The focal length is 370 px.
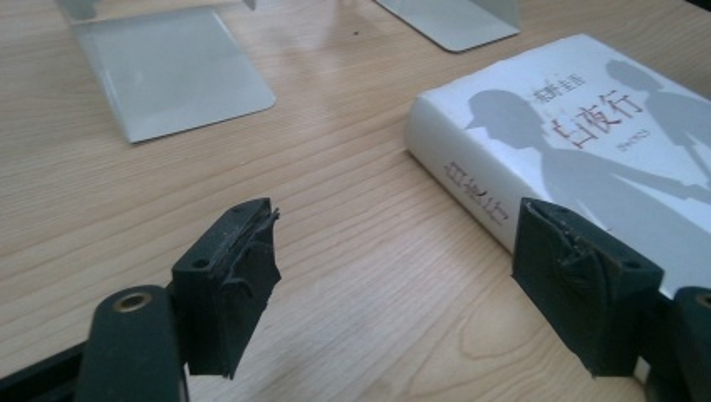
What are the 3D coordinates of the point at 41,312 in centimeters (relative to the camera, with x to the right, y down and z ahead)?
(-11.9, 4.2, 13.7)

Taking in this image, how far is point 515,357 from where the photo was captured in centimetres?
14.7

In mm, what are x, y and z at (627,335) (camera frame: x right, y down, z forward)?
(51, 25, 67)

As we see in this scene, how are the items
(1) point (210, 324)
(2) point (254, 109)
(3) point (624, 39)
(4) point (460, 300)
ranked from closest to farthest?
(1) point (210, 324), (4) point (460, 300), (2) point (254, 109), (3) point (624, 39)

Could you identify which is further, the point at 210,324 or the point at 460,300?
the point at 460,300

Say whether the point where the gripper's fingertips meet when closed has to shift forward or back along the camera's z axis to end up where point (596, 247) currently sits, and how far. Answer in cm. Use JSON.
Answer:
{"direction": "back", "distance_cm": 4.3}

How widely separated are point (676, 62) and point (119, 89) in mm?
446

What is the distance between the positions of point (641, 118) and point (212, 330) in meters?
0.220

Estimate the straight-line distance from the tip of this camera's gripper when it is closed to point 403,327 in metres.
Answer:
0.058

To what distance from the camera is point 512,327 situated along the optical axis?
155mm

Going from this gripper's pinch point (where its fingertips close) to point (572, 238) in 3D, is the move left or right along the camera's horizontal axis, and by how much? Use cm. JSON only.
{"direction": "right", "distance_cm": 3.7}

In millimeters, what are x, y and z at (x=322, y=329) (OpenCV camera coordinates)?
(-13, 51, 146)

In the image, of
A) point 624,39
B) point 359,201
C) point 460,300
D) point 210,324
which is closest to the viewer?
point 210,324

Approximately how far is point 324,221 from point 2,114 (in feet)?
0.600

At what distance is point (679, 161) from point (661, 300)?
0.146 m

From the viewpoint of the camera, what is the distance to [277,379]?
13.3 centimetres

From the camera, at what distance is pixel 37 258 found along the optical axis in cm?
14.9

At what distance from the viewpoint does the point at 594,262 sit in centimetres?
7.0

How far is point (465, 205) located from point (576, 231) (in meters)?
0.109

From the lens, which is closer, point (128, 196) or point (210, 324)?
point (210, 324)

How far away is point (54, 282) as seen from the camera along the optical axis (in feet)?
0.472

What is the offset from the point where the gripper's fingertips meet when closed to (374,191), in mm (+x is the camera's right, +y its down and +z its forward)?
(0, -12, 78)

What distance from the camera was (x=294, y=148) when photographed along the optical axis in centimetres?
20.3

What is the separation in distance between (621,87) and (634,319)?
186mm

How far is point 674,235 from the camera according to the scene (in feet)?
0.463

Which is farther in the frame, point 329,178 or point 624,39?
point 624,39

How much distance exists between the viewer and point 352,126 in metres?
0.220
